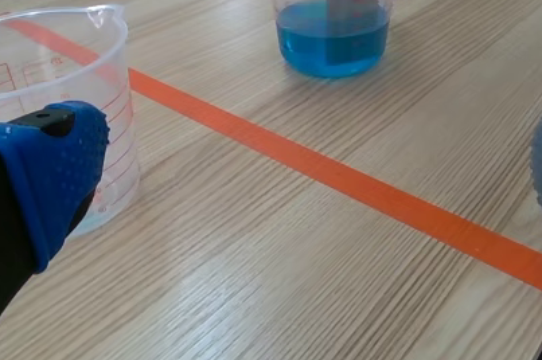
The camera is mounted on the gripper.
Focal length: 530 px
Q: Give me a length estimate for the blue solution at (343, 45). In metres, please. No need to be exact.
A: roughly 0.08 metres
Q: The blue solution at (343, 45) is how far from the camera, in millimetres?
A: roughly 349 millimetres
